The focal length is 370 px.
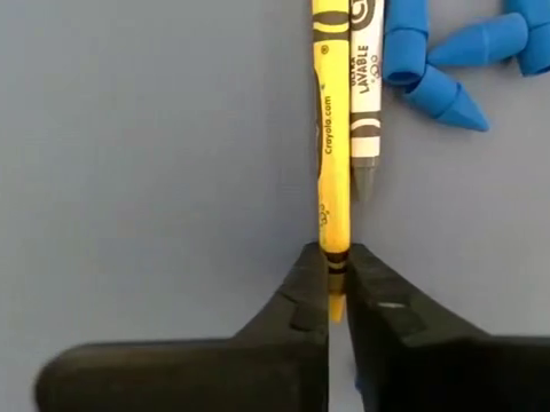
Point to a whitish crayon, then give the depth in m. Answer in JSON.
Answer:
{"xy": [366, 93], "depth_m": 0.085}

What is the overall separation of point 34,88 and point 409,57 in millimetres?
88

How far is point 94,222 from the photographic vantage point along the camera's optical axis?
0.100 m

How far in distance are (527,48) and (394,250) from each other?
0.201 feet

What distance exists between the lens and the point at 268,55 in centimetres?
9.1

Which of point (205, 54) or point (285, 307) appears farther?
point (205, 54)

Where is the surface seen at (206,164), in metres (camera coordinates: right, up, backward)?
(-0.017, 0.011, -0.097)

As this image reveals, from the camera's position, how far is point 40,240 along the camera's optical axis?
10.1 centimetres

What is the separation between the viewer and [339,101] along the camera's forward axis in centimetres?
8.3

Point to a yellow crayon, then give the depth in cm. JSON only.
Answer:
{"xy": [328, 126], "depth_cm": 8.4}

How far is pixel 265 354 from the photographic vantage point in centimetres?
3.5

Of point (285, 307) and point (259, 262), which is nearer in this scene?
point (285, 307)

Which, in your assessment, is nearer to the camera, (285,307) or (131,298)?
(285,307)

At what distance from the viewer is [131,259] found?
10.3cm

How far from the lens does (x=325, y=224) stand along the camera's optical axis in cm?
9.5

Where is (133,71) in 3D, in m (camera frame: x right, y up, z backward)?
(-0.034, 0.032, -0.091)

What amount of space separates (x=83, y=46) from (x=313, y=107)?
0.057 m

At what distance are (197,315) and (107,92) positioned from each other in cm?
6.4

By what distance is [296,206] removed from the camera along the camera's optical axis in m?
0.101
